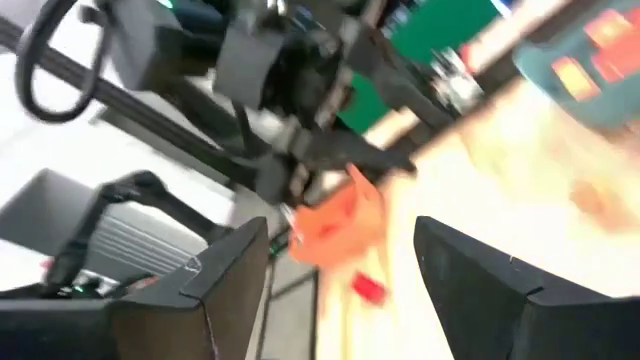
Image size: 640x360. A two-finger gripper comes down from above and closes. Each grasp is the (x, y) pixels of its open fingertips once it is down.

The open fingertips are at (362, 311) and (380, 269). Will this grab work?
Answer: Yes

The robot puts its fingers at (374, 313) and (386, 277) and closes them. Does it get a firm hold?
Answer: Yes

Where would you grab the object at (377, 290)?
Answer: [[364, 305], [378, 275]]

